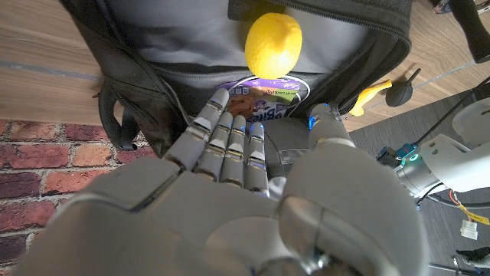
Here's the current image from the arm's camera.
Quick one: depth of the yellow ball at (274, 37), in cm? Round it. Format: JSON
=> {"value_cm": 16}
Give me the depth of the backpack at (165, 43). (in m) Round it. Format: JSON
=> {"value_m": 0.19}
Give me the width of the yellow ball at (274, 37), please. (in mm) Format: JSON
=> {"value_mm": 54}
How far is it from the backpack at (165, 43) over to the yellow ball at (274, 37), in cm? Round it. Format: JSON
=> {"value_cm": 12}
